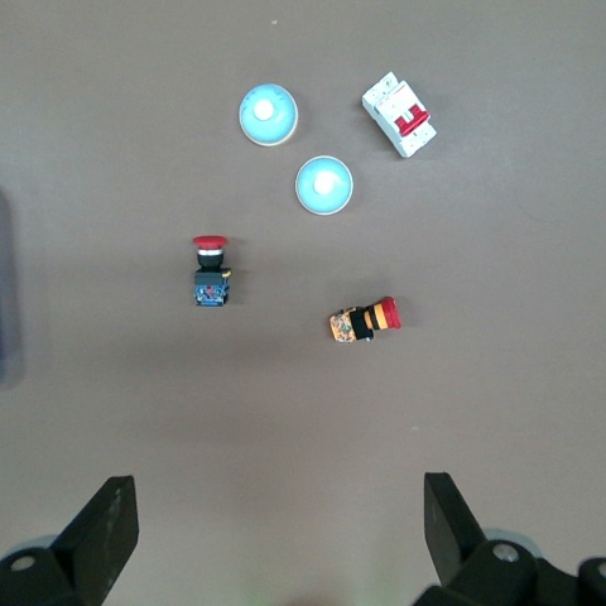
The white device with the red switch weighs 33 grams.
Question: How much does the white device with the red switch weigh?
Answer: It weighs 33 grams.

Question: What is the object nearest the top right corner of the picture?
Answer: a white circuit breaker

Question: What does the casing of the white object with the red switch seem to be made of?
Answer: It seems to be made of hard plastic.

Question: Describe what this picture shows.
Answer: A few small items, including two round blue domed objects, a circuit breaker and two red-topped electrical parts, lie spread out on a plain grey-brown surface, with dark gripper fingers at the bottom corners.

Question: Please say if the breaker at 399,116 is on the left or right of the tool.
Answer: Right.

